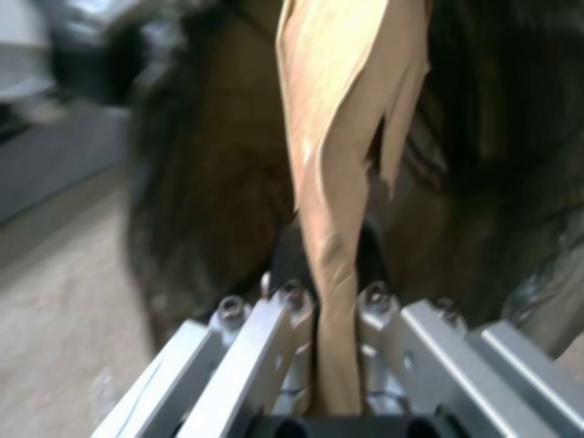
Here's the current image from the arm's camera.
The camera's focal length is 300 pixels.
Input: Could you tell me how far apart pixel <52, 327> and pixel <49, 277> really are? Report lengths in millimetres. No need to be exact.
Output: 101 mm
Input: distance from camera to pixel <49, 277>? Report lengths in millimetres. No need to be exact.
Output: 671 mm
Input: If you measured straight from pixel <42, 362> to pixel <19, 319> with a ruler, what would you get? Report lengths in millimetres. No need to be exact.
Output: 122 mm
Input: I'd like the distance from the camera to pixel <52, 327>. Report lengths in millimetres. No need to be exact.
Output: 619 mm
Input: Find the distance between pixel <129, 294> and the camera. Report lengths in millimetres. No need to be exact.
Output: 611 mm
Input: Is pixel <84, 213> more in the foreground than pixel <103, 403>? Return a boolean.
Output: false
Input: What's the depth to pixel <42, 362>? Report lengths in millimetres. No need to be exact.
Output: 588 mm
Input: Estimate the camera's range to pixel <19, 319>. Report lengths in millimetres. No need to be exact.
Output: 643 mm
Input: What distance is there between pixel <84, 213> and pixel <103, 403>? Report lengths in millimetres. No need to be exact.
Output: 371 mm
